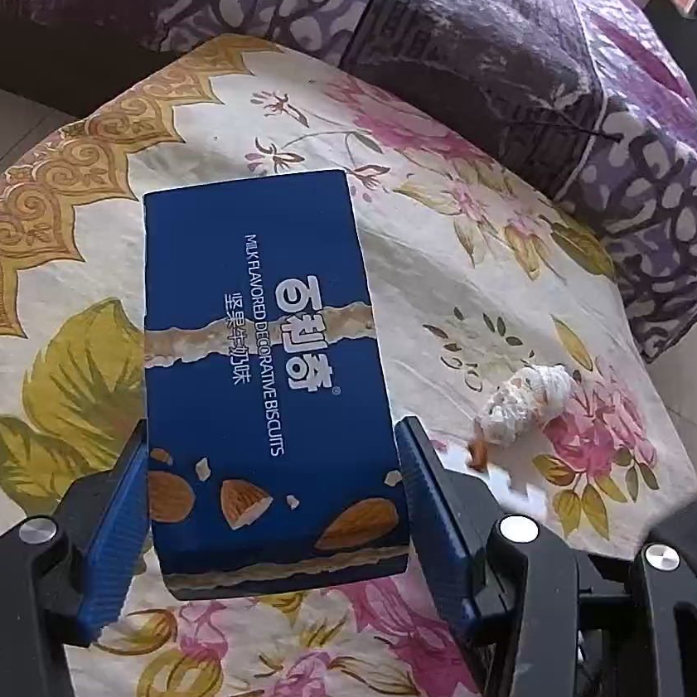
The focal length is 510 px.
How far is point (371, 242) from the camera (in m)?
0.344
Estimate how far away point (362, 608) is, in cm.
23.3
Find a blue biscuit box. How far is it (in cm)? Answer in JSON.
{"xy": [273, 484], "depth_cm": 10.2}
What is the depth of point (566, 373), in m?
0.313
